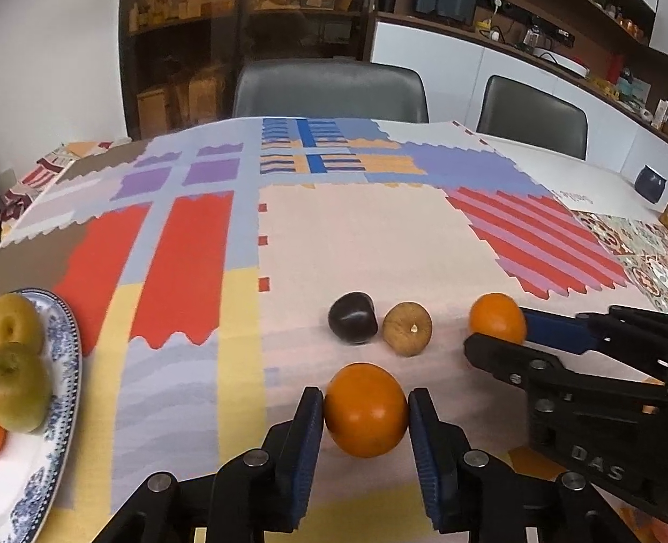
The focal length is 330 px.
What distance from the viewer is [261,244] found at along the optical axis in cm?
24.4

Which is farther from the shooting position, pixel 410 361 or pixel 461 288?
pixel 461 288

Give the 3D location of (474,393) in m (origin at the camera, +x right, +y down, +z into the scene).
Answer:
(0.076, 0.065, 0.157)

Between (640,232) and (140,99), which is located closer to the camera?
(640,232)

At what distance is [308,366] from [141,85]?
1.254 metres

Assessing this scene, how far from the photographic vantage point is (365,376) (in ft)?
0.370

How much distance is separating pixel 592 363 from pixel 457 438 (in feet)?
0.584

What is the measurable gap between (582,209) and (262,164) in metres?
0.444

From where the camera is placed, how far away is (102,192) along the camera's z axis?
318 millimetres

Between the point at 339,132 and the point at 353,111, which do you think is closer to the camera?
the point at 339,132

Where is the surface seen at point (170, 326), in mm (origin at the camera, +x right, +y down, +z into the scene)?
(-100, 30, 180)

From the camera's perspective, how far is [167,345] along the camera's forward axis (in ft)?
0.557

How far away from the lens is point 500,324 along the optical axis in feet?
0.490

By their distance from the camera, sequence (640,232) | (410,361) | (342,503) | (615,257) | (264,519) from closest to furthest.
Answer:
(264,519) < (342,503) < (410,361) < (615,257) < (640,232)

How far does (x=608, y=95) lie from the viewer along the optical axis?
3.725 feet

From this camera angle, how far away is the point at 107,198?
1.005 ft

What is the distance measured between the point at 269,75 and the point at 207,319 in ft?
1.643

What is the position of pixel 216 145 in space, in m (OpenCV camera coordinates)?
(-0.163, -0.175, 0.410)

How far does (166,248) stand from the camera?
0.774 ft

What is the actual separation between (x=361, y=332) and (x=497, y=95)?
32.33 inches

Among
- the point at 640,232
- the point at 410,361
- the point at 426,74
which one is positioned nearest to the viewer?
the point at 410,361

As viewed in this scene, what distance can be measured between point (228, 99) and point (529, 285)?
1191 millimetres

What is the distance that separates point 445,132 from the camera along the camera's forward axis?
1.761ft
